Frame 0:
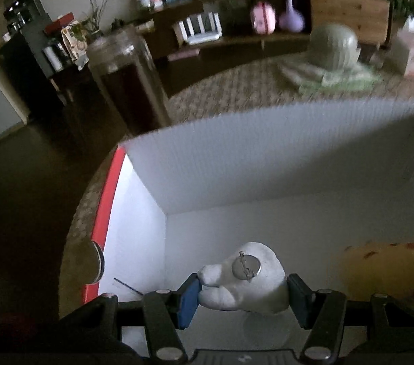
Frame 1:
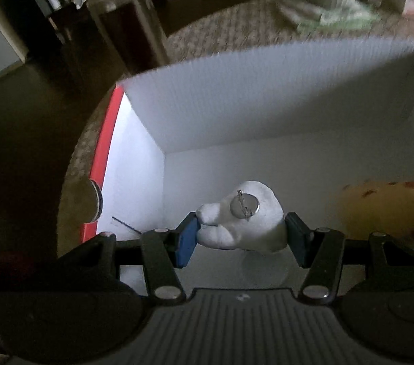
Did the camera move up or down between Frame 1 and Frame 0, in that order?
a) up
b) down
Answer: a
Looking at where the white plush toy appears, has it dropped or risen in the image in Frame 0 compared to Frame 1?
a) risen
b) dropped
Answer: b
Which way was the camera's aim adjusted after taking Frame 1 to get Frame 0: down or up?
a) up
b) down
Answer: a
